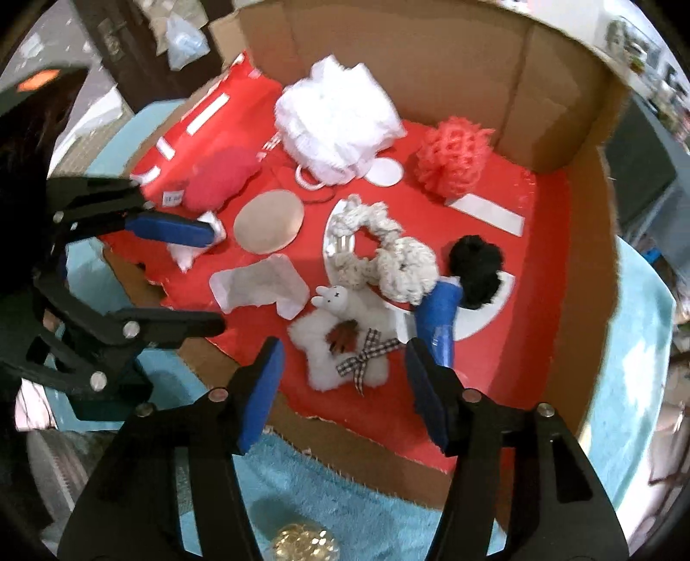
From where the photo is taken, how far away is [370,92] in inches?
6.47

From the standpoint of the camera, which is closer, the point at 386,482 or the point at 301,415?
the point at 386,482

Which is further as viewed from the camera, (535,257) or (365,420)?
(535,257)

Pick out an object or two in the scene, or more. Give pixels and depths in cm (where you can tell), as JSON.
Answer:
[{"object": "red-lined cardboard tray", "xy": [556, 242], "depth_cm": 14.4}, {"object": "cream rope scrunchie", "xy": [388, 255]}, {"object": "turquoise fluffy mat", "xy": [336, 488], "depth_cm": 12.4}, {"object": "white mesh pouf", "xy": [340, 117]}]

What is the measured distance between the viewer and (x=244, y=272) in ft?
0.50

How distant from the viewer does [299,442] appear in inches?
4.02

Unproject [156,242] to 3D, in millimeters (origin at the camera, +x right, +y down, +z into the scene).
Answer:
(-170, -30, 198)

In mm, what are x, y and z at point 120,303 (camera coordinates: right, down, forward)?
(-216, 27, 191)

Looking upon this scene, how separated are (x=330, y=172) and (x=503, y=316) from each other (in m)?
0.15

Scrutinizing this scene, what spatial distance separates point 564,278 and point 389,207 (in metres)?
0.13

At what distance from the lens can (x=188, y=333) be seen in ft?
0.35

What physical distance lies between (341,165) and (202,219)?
0.11 meters

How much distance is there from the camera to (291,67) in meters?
0.22

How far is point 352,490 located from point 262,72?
400 millimetres

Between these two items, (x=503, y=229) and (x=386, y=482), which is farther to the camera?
(x=503, y=229)

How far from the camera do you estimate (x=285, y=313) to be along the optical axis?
0.15 metres

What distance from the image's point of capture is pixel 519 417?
0.06 meters

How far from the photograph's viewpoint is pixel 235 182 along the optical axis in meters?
0.19
